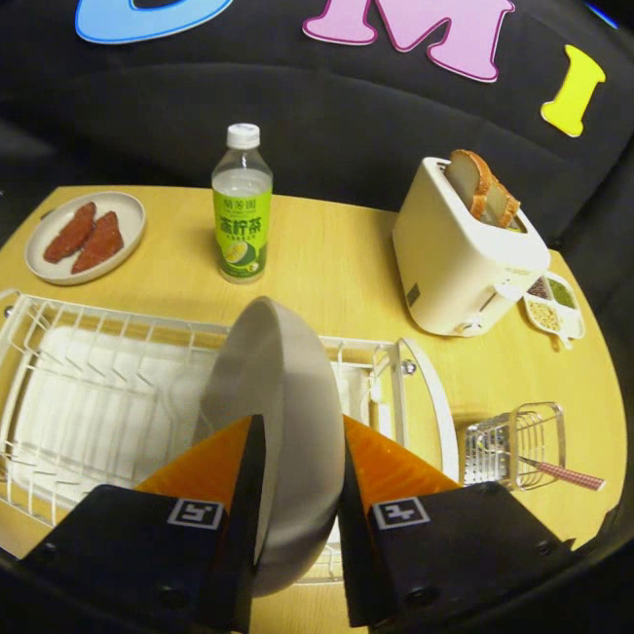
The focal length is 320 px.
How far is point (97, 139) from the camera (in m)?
0.45
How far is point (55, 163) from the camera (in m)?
0.48
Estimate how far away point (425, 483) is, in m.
0.08
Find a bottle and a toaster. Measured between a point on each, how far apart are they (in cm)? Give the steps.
Bottle: pixel (242, 205), depth ≈ 28.9 cm
Toaster: pixel (464, 248), depth ≈ 27.9 cm
Difference in the image plane ≈ 21.8 cm
Depth difference = 28.9 − 27.9 = 1.0 cm
Total distance = √(difference in the image plane² + depth difference²) = √(21.8² + 1.0²) = 21.8 cm
